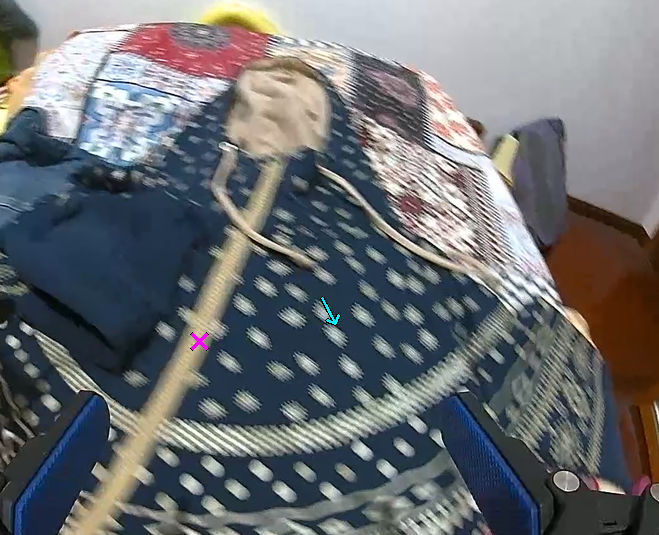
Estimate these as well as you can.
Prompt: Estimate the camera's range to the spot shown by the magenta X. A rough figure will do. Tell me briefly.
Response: 24 cm from the camera.

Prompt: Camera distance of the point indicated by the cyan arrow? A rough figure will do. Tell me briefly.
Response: 27 cm from the camera.

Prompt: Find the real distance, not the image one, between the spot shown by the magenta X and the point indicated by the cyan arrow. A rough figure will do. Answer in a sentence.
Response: I'd say 9 cm.

